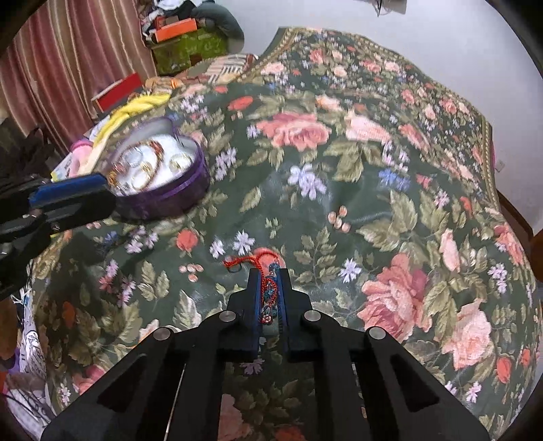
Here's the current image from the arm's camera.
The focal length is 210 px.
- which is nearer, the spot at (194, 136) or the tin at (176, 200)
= tin at (176, 200)
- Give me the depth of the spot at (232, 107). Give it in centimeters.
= 20.3
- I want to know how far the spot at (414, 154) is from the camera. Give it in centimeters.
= 18.2
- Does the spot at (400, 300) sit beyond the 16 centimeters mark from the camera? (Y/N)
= N
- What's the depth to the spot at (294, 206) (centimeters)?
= 14.1
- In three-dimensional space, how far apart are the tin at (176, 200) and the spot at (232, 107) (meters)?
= 0.126
